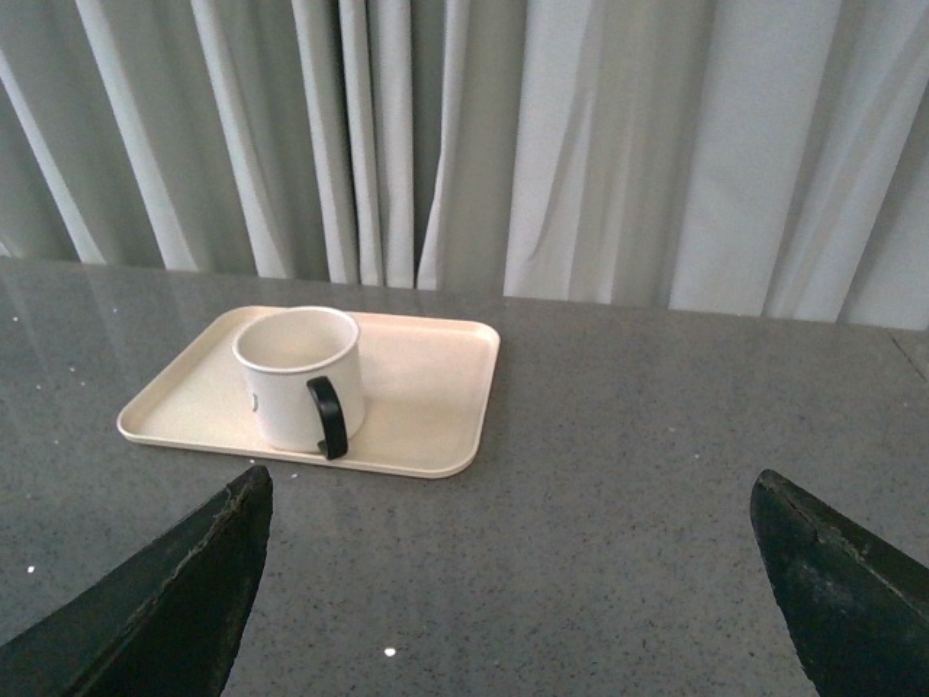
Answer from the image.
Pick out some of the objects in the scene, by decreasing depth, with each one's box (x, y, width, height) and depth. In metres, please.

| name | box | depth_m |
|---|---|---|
| beige tray | [118, 306, 381, 172] | 0.544 |
| white curtain | [0, 0, 929, 330] | 0.539 |
| white mug | [234, 306, 130, 153] | 0.413 |

